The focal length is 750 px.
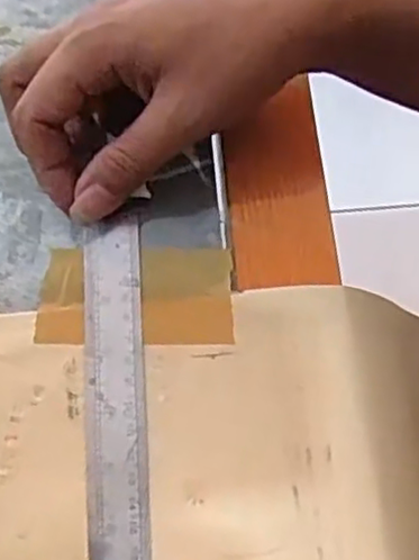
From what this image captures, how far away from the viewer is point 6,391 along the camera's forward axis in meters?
0.328

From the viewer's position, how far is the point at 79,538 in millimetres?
303

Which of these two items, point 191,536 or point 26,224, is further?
point 26,224

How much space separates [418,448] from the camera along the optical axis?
0.349 metres

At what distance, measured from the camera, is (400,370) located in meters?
0.362

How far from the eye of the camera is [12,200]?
36.7 centimetres

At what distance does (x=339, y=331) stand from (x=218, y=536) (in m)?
0.104

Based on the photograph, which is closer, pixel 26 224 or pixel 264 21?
pixel 264 21

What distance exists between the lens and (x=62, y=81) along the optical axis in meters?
0.324

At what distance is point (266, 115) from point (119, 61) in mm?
93

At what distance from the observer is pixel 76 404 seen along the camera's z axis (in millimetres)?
324

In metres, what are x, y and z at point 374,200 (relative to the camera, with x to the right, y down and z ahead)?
(0.286, -0.137, 1.295)

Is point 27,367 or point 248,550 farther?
point 27,367

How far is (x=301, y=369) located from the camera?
1.073ft

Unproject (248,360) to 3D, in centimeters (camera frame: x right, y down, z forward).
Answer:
(1.7, 3.6, 32.9)

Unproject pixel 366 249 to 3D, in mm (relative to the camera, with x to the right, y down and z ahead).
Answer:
(265, -52, 1259)

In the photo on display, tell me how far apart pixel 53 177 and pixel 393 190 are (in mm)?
1028

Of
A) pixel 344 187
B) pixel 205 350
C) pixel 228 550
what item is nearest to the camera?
pixel 228 550

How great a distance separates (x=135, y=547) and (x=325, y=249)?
0.157 meters

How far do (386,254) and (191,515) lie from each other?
3.312ft

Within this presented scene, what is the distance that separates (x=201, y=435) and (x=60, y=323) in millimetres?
83

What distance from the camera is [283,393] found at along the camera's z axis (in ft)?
1.060

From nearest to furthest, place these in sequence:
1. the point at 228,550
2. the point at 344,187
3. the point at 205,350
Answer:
the point at 228,550 → the point at 205,350 → the point at 344,187
